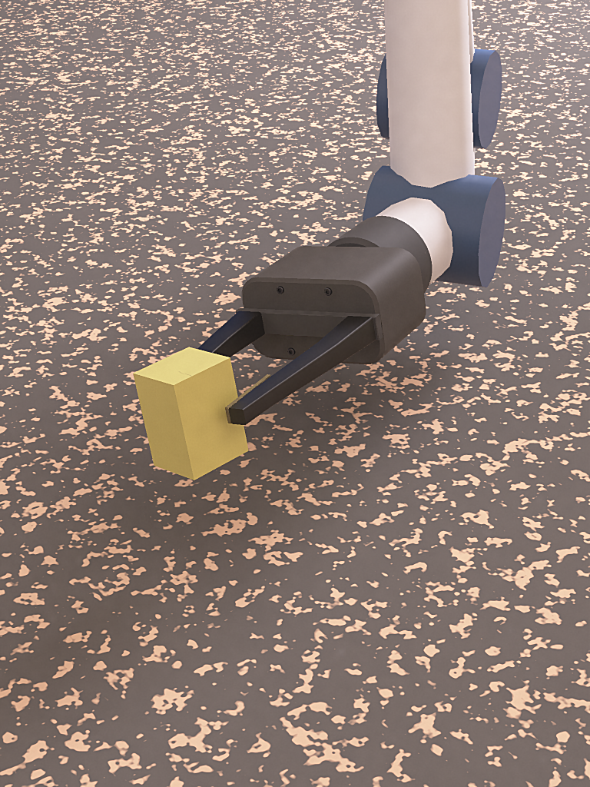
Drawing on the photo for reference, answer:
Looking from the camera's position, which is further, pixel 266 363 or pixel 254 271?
pixel 254 271

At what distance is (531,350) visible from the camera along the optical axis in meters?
1.006

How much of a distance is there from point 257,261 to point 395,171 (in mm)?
198

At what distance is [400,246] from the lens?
0.908 metres

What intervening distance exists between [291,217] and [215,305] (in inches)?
7.42

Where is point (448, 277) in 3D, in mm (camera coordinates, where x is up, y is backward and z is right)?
(81, -987, 107)

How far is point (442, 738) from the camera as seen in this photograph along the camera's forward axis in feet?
2.166

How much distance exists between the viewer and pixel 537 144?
139.6 centimetres

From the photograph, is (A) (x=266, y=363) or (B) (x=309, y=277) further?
(A) (x=266, y=363)

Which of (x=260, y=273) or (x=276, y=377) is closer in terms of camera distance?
(x=276, y=377)

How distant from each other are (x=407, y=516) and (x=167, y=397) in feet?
0.561

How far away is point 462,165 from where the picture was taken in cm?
98.0

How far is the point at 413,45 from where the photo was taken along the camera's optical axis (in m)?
0.977

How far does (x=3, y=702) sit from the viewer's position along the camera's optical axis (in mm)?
690

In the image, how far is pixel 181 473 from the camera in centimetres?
76.0

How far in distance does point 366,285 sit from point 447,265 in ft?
0.485

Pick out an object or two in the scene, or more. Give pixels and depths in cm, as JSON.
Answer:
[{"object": "block", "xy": [190, 412], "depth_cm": 74.3}]

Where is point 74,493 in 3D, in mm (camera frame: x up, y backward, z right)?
(-61, -854, -133)
